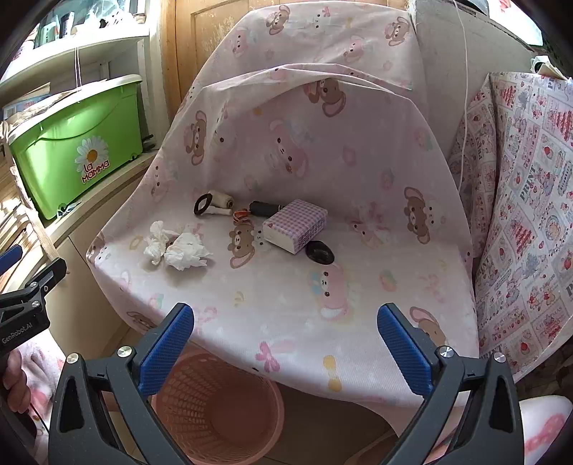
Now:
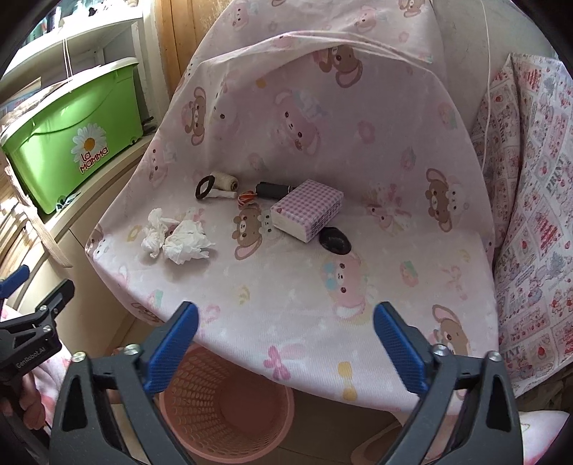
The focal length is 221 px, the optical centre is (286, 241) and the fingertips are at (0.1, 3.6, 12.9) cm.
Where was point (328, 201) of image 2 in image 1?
[314, 217]
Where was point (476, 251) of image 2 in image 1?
[453, 260]
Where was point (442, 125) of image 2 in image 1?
[418, 148]
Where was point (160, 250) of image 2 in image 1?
[161, 258]
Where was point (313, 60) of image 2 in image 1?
[303, 92]
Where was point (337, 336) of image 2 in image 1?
[323, 333]
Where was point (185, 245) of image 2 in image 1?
[186, 253]
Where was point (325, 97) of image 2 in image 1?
[313, 125]
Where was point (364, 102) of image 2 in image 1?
[347, 129]
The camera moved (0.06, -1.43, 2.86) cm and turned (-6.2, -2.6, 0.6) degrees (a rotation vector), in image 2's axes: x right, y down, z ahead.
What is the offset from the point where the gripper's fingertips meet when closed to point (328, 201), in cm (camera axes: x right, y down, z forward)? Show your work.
Match in image 1: (314, 217)
Lens distortion: small
Corrected for the turn = (314, 217) rotated by (6.2, 2.6, -0.6) degrees = (324, 192)
Shift in y = 192 - 201 = -9 px, too small to triangulate
Estimated depth ≈ 23.5 cm
Right of the camera ≈ 4.6 cm
Down from the camera ≈ -4.4 cm
Offset = (right, down, depth) - fingertips = (4.6, -4.4, 23.5) - (0.1, 3.6, 12.9) = (4.5, -8.0, 10.6) cm
Would the fingertips close on that exact spot? no
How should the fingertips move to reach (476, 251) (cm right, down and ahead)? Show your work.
Match in image 1: (453, 260)
Lens distortion: too large to triangulate
Estimated depth ≈ 21.0 cm
Right of the camera ≈ 25.0 cm
Down from the camera ≈ 1.3 cm
Offset = (right, down, depth) - fingertips = (25.0, 1.3, 21.0) - (0.1, 3.6, 12.9) = (24.9, -2.3, 8.1) cm
Would the fingertips close on that exact spot? no
